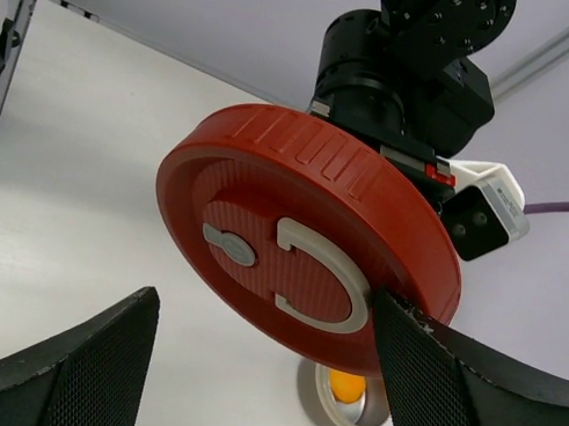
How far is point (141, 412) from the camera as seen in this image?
1.353 ft

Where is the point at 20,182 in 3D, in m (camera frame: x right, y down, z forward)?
(-0.260, -0.030, 0.440)

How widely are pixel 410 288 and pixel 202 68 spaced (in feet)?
2.15

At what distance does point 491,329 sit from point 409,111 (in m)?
0.55

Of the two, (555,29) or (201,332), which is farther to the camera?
(555,29)

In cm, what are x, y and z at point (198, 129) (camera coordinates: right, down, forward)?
(-2.7, -2.7, 14.6)

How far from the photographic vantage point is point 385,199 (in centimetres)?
11.8

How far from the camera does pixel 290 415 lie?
1.660 feet

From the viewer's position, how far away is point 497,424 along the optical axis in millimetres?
69

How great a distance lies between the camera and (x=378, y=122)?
0.26 metres

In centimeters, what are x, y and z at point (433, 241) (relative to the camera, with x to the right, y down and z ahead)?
(4.0, 0.8, 12.4)

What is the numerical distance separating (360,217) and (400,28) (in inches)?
7.04

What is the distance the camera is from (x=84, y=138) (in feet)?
1.65

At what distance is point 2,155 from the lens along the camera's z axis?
442 mm

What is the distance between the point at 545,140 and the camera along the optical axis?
2.392 ft

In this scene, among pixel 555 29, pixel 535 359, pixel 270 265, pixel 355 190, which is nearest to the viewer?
pixel 355 190

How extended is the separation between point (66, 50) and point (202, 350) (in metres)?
0.39

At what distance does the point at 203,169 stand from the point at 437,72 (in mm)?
177

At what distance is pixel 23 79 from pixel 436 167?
0.46m

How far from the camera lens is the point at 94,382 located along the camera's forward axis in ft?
0.31

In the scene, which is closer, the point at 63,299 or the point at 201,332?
the point at 63,299

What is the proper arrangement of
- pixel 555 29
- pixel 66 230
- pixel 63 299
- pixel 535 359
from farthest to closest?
pixel 555 29 → pixel 535 359 → pixel 66 230 → pixel 63 299

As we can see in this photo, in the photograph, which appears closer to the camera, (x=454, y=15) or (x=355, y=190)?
(x=355, y=190)
